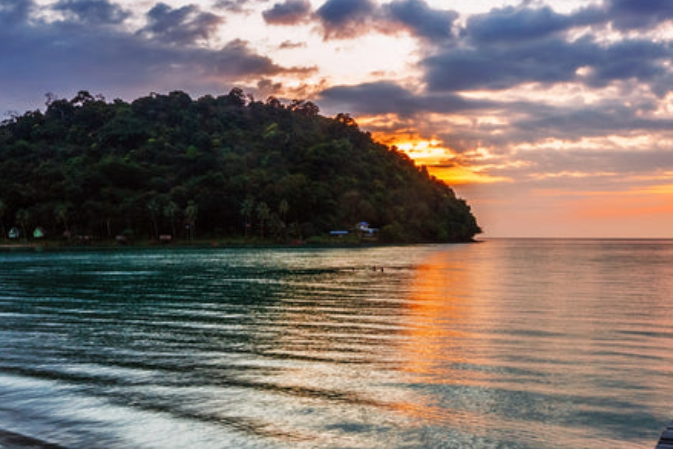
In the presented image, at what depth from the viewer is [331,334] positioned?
2620 centimetres

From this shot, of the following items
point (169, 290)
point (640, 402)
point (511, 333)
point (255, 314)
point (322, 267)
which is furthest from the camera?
point (322, 267)

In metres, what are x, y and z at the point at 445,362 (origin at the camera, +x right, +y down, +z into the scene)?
(3.28, 4.20, 19.98)

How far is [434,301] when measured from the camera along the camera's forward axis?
129 feet

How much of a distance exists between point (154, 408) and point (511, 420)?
744cm

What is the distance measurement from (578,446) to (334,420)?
4725mm

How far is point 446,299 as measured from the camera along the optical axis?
40255 millimetres

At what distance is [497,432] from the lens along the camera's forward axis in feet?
40.6

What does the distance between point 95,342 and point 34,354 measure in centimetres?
272

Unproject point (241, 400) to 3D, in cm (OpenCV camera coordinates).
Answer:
(-206, 396, 1507)

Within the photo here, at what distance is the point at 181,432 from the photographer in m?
12.6

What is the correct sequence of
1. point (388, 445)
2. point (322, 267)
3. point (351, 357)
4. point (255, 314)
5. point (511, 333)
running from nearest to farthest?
1. point (388, 445)
2. point (351, 357)
3. point (511, 333)
4. point (255, 314)
5. point (322, 267)

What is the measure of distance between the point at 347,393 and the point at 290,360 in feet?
14.9

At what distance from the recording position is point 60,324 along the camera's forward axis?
29.1 m

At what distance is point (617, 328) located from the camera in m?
26.5

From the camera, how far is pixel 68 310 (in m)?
34.7

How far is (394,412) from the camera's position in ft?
45.9

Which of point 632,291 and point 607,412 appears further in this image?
point 632,291

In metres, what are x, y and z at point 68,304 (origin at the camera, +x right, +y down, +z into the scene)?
(-14.10, 4.50, 37.77)

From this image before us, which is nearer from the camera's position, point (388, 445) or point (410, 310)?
point (388, 445)

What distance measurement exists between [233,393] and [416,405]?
169 inches

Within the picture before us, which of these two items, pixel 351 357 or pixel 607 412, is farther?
pixel 351 357

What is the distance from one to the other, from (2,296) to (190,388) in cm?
3040
